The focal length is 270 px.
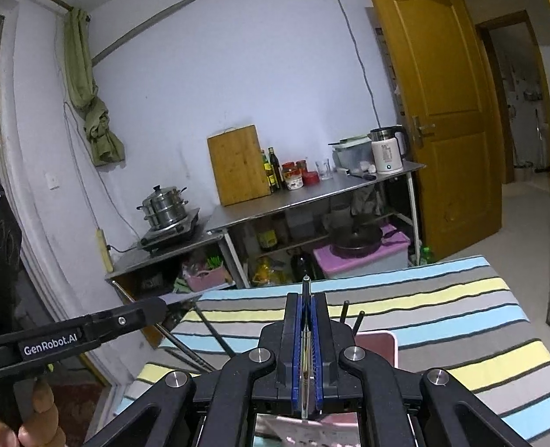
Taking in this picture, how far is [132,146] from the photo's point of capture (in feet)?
5.031

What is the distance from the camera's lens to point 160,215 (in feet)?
4.431

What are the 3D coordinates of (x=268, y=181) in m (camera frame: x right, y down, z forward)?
(-0.040, -0.251, 1.595)

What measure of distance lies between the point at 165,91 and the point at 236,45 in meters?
0.527

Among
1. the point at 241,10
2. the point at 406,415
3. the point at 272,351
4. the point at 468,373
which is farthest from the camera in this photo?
the point at 241,10

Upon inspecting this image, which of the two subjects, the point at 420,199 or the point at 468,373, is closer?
the point at 468,373

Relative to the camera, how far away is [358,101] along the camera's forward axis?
1.573 m

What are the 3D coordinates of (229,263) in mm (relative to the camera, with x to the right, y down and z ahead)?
(-230, 200, 1323)

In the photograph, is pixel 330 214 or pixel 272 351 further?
pixel 330 214

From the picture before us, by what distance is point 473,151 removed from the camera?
137.2 cm

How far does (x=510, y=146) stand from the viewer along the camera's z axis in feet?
7.098

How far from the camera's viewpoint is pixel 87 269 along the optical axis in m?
1.126

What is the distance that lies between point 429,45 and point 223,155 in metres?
1.450

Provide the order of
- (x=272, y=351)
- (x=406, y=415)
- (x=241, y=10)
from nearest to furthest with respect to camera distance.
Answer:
1. (x=406, y=415)
2. (x=272, y=351)
3. (x=241, y=10)

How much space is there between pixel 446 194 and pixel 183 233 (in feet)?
5.078

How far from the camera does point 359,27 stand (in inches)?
55.51

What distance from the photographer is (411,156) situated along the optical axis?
136.6 centimetres

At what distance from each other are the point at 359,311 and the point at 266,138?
4.410ft

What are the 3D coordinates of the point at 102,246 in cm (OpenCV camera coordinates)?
(-93.7, 11.1, 123.5)

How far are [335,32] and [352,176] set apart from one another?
101.1 centimetres

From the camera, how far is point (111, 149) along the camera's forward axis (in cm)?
144.2

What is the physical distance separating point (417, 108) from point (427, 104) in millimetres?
86
